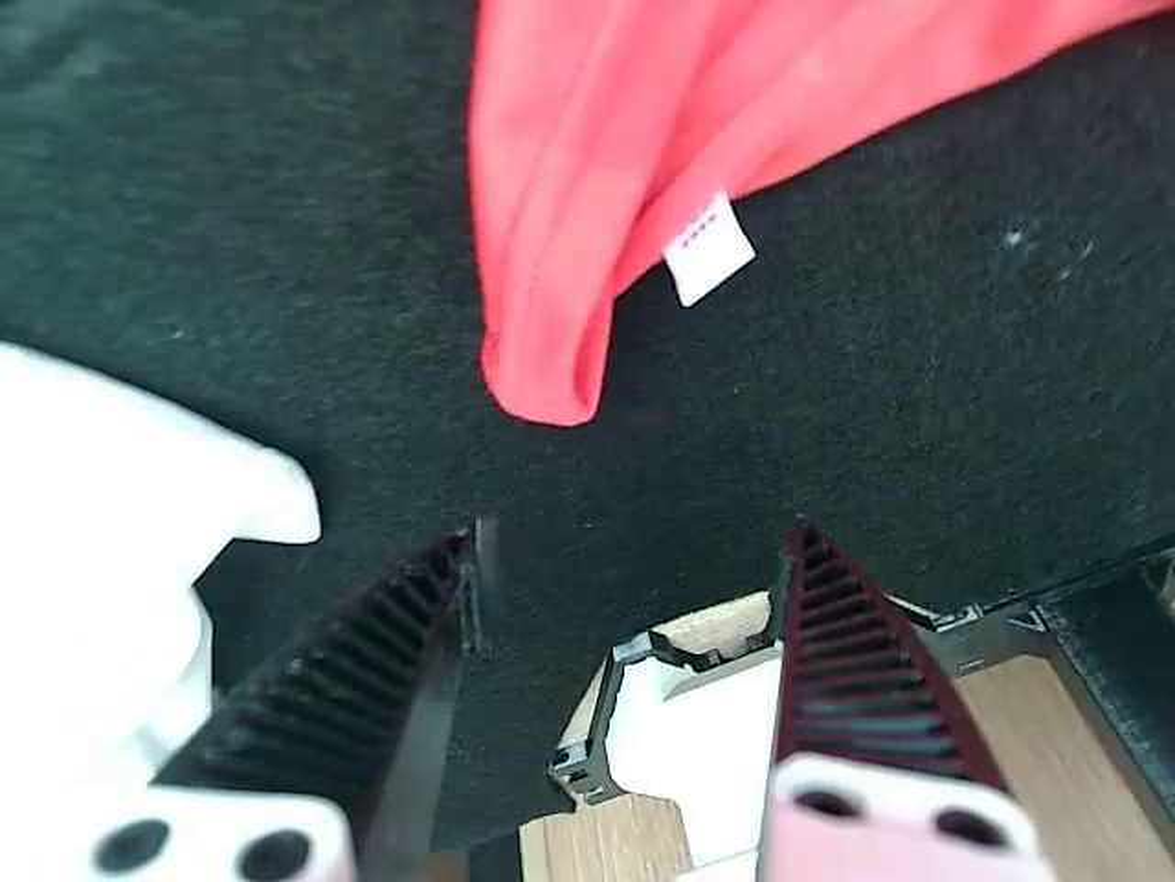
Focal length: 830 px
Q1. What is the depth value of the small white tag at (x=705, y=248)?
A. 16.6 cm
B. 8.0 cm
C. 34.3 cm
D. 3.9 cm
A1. A

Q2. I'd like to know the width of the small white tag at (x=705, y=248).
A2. 1.6 cm

